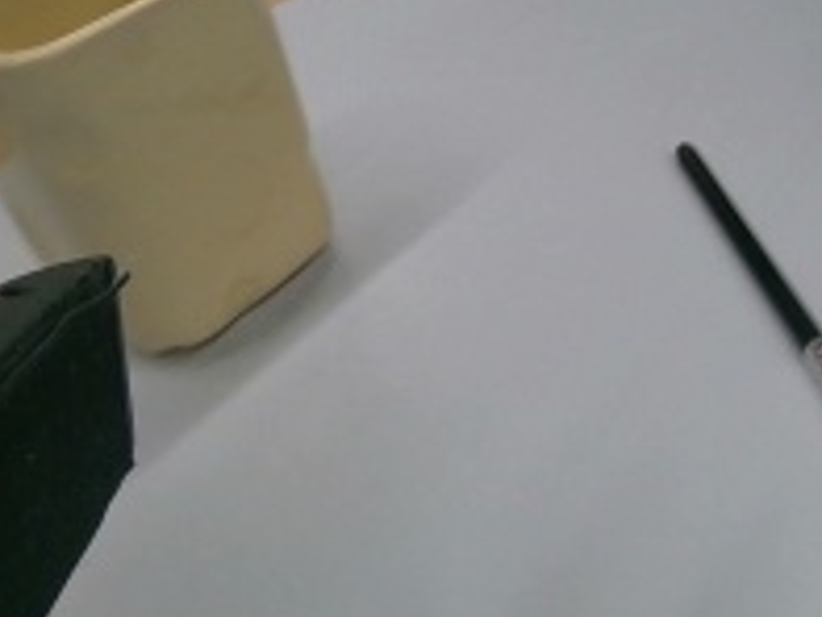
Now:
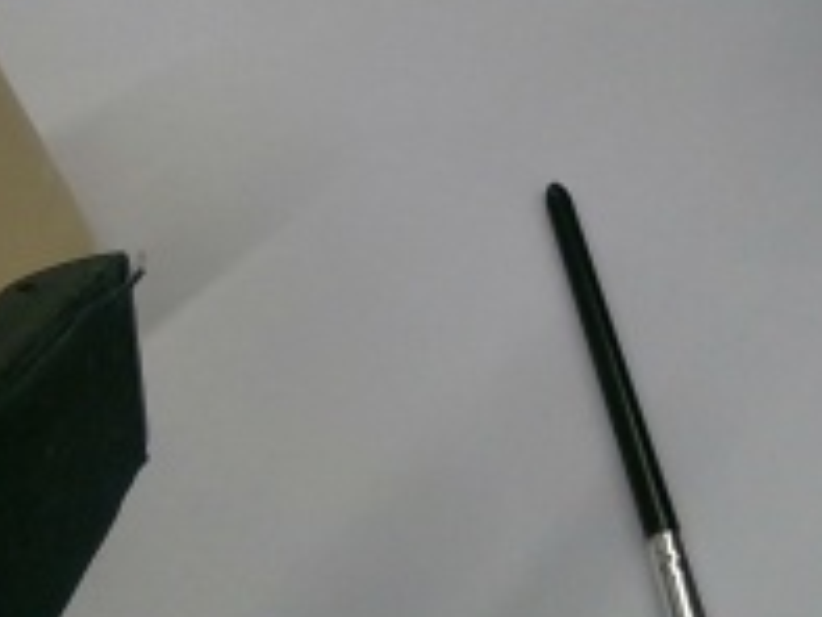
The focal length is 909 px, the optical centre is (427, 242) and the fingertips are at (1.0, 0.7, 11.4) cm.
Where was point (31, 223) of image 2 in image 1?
[299, 188]
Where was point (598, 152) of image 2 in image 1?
[706, 124]
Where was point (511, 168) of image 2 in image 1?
[640, 140]
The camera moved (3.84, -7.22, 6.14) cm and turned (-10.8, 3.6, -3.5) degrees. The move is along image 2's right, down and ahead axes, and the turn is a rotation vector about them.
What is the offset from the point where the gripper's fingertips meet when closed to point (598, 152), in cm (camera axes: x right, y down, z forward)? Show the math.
Same point in image 1: (706, 124)
Lens distortion: small
With the camera's turn undone = (706, 124) rotated by (10.8, -3.6, 3.5) degrees = (667, -37)
Shift in y = -37 − 152 = -189 px
Pixels from centre = -37 − 242 = -279 px
Depth = (focal length × move down − pixels from centre × move ahead) ÷ shift = (909 × (-7.22) − (-279) × 6.14) ÷ (-189) = (-6562.98 − (-1713.06)) ÷ (-189) = -4849.92 ÷ (-189) = 25.7 cm
Right of the camera = (x − centre x) × depth ÷ focal length = (598 − 427) × 25.7 ÷ 909 = 4.8 cm
Down from the camera = (y − centre y) × depth ÷ focal length = (152 − 242) × 25.7 ÷ 909 = -2.5 cm
Offset = (right, down, depth) − fingertips = (4.8, -2.5, 25.7) − (1.0, 0.7, 11.4) = (3.8, -3.2, 14.3) cm
Between the fingers? no
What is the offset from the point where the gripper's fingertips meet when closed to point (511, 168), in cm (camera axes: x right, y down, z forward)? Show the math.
Same point in image 1: (640, 140)
Lens distortion: small
With the camera's turn undone = (640, 140) rotated by (10.8, -3.6, 3.5) degrees = (599, -25)
Shift in y = -25 − 168 = -193 px
Pixels from centre = -25 − 242 = -267 px
Depth = (focal length × move down − pixels from centre × move ahead) ÷ shift = (909 × (-7.22) − (-267) × 6.14) ÷ (-193) = (-6562.98 − (-1639.38)) ÷ (-193) = -4923.6 ÷ (-193) = 25.5 cm
Right of the camera = (x − centre x) × depth ÷ focal length = (511 − 427) × 25.5 ÷ 909 = 2.4 cm
Down from the camera = (y − centre y) × depth ÷ focal length = (168 − 242) × 25.5 ÷ 909 = -2.1 cm
Offset = (right, down, depth) − fingertips = (2.4, -2.1, 25.5) − (1.0, 0.7, 11.4) = (1.4, -2.8, 14.1) cm
Between the fingers? no
